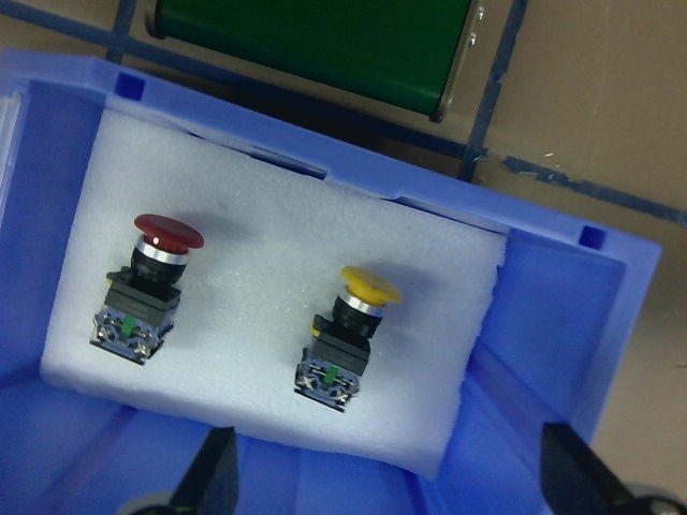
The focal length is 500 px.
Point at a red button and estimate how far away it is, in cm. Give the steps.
Pixel: (167, 235)
Edges: (134, 223), (201, 246)
Size in pixels = sqrt((201 - 134)**2 + (246 - 223)**2) = 71 px
Real size ~ 3.7 cm
Depth = focal length * real size / size in pixels = 500 * 3.7 / 71 = 26.1 cm
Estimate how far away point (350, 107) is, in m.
0.323
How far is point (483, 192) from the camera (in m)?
0.199
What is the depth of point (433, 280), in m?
0.308
